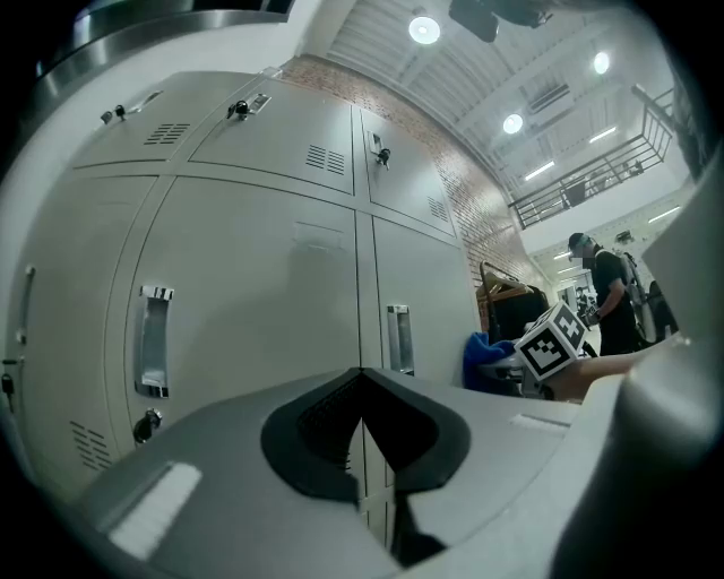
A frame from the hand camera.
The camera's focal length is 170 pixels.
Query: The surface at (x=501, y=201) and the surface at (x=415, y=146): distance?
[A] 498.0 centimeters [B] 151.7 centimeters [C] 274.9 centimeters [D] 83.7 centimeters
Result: A
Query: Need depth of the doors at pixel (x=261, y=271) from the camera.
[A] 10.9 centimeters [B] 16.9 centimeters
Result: B
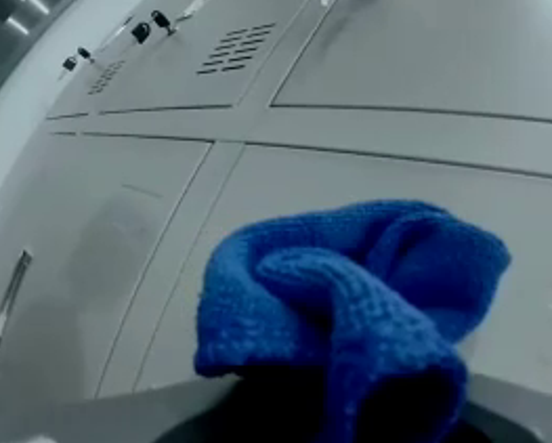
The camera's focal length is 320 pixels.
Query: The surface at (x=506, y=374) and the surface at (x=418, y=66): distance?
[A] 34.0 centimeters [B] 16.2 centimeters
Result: B
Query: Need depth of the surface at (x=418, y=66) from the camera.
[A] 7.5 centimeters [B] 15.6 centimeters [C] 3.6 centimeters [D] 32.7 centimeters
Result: B
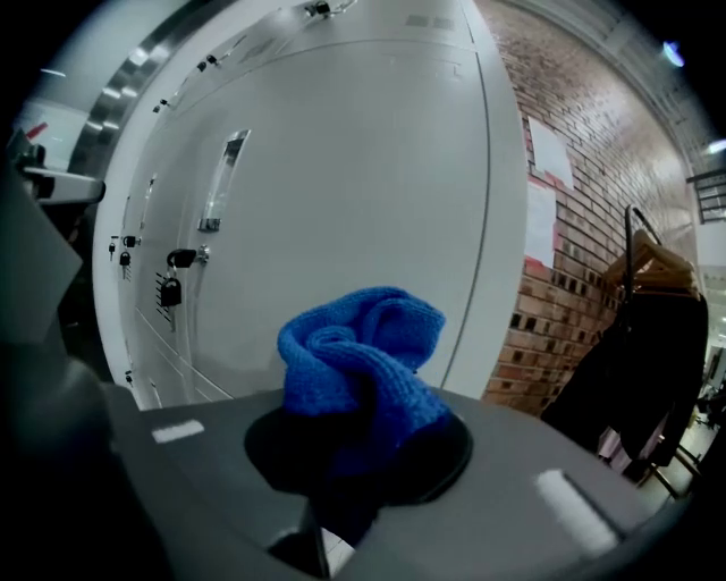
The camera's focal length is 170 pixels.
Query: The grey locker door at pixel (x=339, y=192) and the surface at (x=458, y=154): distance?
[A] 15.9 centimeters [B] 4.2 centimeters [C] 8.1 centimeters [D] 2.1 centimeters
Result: C
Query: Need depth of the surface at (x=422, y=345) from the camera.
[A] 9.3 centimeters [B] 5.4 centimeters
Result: A
